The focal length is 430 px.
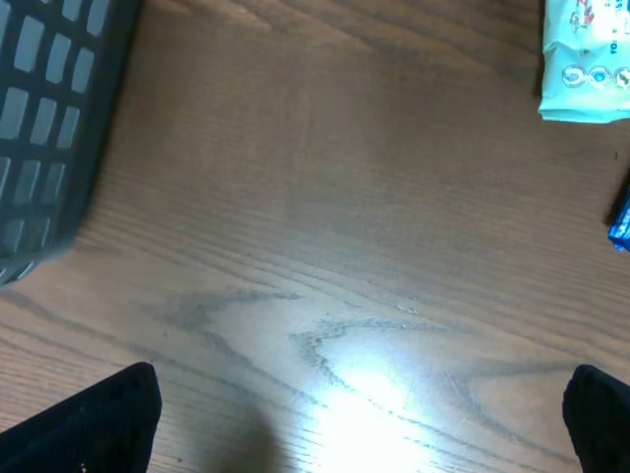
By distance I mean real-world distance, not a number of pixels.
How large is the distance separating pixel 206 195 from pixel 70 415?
0.833 feet

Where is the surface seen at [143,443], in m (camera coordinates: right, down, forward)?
(-0.038, 0.047, 0.099)

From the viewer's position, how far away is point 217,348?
0.32 m

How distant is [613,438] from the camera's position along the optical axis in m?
0.07

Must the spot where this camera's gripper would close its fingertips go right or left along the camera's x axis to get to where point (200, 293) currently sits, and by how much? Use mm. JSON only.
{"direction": "left", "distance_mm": 92}

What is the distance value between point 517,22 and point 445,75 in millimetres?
62

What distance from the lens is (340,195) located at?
0.31 m

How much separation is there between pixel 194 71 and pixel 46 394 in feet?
0.88

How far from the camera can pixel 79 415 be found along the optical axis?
78mm

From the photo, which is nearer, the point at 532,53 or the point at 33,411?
the point at 532,53

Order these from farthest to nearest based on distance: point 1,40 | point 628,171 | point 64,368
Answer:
point 64,368
point 628,171
point 1,40

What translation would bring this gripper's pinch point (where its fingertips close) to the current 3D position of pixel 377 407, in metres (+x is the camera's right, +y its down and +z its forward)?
(0.038, 0.092, 0.215)

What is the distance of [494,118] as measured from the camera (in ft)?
0.95

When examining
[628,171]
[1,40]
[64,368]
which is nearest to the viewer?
[1,40]

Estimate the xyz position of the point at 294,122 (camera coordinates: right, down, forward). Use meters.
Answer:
(-0.014, -0.081, 0.308)

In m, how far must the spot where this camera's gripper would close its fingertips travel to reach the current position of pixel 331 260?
0.21

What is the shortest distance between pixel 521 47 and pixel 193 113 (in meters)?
0.24

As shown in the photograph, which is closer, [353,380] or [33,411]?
[353,380]

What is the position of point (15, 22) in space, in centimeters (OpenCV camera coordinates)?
(-14.3, -10.2, 21.9)

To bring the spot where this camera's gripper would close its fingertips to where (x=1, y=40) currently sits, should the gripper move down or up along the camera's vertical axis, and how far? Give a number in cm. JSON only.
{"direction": "up", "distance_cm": 12.6}

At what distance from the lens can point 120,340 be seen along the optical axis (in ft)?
1.10

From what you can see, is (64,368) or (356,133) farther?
(64,368)

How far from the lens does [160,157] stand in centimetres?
32.3

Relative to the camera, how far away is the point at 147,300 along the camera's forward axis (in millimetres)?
330

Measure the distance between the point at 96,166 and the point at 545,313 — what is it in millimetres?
343

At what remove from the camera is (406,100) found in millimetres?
296

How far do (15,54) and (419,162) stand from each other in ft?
0.77
